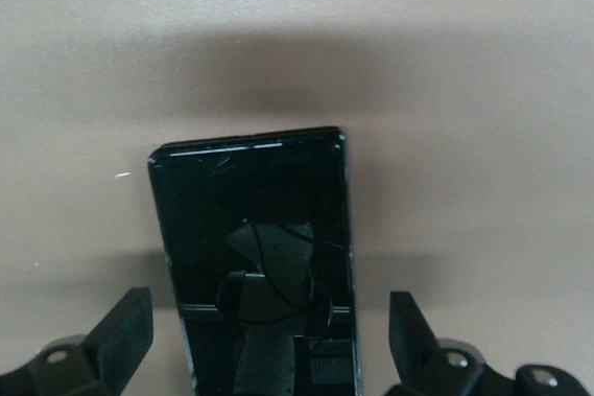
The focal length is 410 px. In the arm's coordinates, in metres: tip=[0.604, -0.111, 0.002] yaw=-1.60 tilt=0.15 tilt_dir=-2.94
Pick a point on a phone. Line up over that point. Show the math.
Phone: pixel (257, 235)
Going straight down, the gripper lands at: (274, 300)
Offset right in the picture ≈ -0.006 m
Offset up in the picture ≈ 0.033 m
Picture right, in the arm's axes = (cos(yaw), sin(yaw)) = (cos(-1.60), sin(-1.60)) = (-0.029, -1.000)
Picture up, in the arm's axes = (-sin(yaw), cos(yaw)) = (1.000, -0.029)
Move = offset right · picture right + offset up · picture up = -0.006 · (-0.029, -1.000) + 0.033 · (1.000, -0.029) = (0.033, 0.005) m
Target = tip + move = (0.604, -0.111) + (0.033, 0.005) = (0.637, -0.106) m
Length of the move = √(0.033² + 0.005²) = 0.033 m
Lined up already (within 0.02 m)? 0.033 ≥ 0.02, so no
